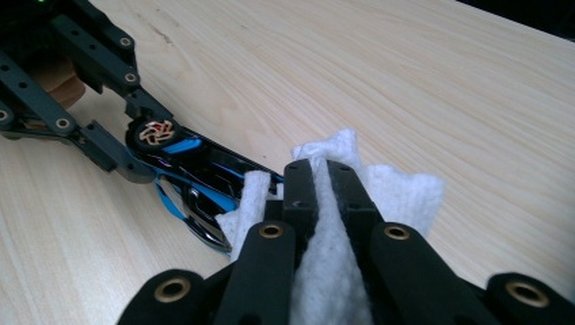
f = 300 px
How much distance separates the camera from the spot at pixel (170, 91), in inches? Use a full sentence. From the viewpoint of this photo, the spot at pixel (170, 91) is 11 in away.
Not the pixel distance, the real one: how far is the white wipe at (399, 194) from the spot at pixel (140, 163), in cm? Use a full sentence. Going straight from the white wipe at (399, 194) to the spot at pixel (140, 163) covers 12 cm.
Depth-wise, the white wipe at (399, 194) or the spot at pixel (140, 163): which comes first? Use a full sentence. Comparing the white wipe at (399, 194) and the spot at pixel (140, 163), the smaller distance from the camera belongs to the white wipe at (399, 194).
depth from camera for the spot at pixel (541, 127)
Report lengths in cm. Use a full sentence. Seen from the camera, the spot at pixel (541, 127) lies at a depth of 24 cm.
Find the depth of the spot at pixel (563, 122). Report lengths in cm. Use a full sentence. The spot at pixel (563, 122) is at a depth of 24 cm.
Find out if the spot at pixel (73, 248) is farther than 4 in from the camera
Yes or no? Yes
